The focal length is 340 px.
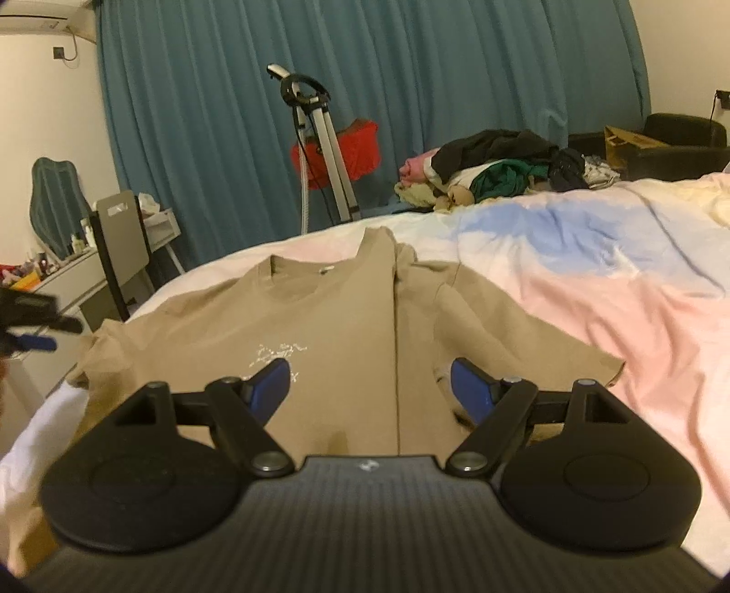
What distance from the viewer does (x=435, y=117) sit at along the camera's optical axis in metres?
1.519

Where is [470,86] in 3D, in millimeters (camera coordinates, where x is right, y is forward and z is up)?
(499, 1417, 951)

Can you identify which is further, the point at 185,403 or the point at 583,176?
the point at 583,176

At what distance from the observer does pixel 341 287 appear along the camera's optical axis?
395mm

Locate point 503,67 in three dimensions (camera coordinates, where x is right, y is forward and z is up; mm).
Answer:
(664, 1338, 1051)

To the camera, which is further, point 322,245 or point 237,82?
point 237,82

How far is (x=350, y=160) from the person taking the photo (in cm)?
128.3

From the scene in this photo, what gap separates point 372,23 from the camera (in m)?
1.325

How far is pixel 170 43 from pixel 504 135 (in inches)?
74.36

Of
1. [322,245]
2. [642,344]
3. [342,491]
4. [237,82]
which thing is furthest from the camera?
[237,82]

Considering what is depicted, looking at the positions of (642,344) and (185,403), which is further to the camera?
(642,344)

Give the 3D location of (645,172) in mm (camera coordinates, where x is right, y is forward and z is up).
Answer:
(939, 821, 368)

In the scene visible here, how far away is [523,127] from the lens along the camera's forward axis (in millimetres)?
1458

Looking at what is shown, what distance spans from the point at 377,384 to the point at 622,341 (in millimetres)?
207

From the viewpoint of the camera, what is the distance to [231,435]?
6.4 cm

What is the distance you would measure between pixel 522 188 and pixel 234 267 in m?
1.047

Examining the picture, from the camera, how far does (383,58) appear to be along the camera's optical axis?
1.415 metres

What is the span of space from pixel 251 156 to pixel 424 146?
92.4cm

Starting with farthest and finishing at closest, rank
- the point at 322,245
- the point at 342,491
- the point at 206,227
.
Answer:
the point at 206,227 → the point at 322,245 → the point at 342,491

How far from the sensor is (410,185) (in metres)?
1.466

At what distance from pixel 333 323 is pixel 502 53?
166.3cm

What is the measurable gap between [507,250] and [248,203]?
1675 millimetres

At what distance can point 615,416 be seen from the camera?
64mm
